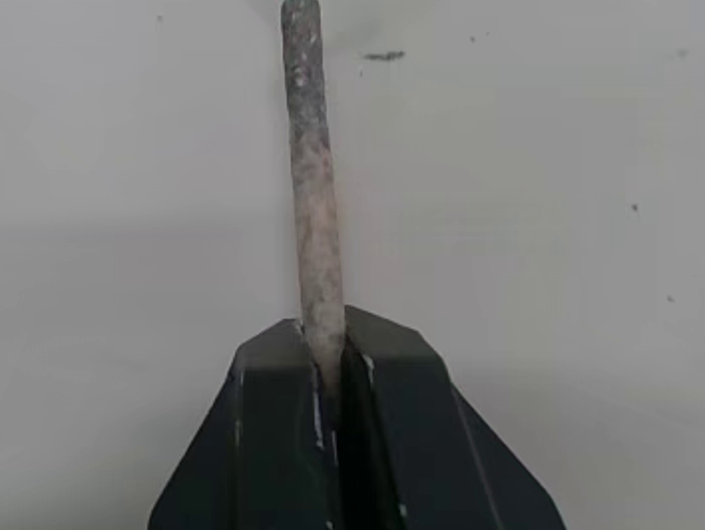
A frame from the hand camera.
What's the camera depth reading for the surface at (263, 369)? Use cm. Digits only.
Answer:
7.8
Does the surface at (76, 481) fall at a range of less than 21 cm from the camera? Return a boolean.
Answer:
true
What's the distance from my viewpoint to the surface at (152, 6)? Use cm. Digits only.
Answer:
11.0
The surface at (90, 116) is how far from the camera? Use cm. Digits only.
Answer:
10.4
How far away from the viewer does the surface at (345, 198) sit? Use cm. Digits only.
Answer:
10.5
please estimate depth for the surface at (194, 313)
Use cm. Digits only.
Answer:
9.8
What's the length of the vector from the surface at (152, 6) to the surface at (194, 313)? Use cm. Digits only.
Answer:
4.6
